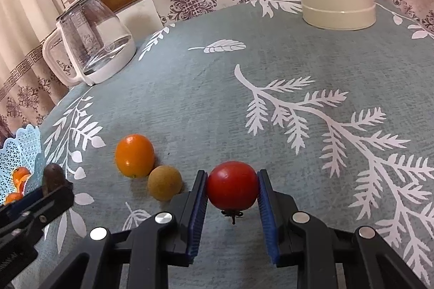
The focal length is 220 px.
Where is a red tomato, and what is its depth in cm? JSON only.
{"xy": [232, 185], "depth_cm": 10.5}
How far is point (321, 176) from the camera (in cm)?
13.6
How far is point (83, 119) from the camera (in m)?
0.310
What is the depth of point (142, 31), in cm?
60.3
